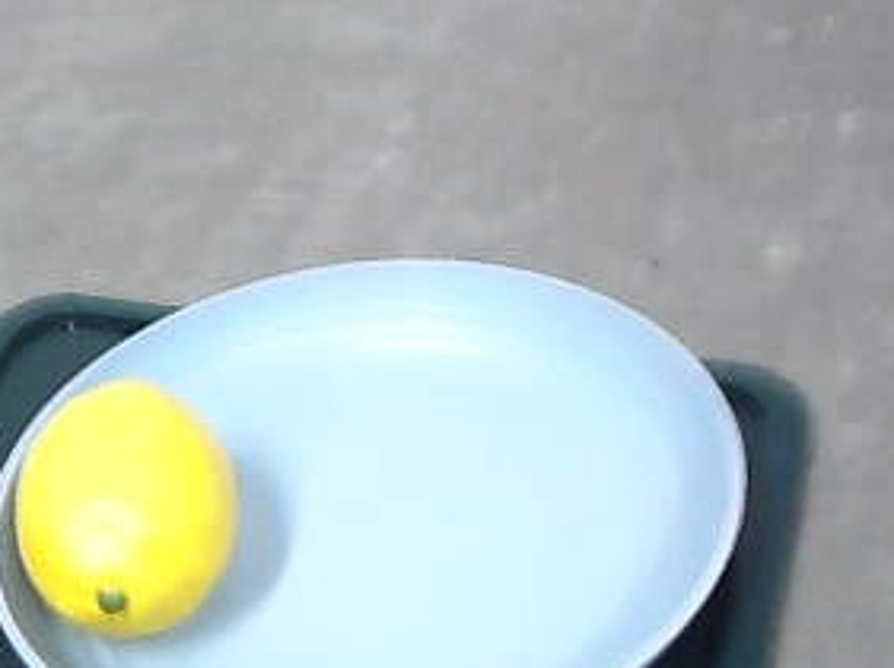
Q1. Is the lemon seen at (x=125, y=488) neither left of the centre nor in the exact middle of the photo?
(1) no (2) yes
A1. 1

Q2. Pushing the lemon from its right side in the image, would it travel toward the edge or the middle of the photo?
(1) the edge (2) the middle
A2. 1

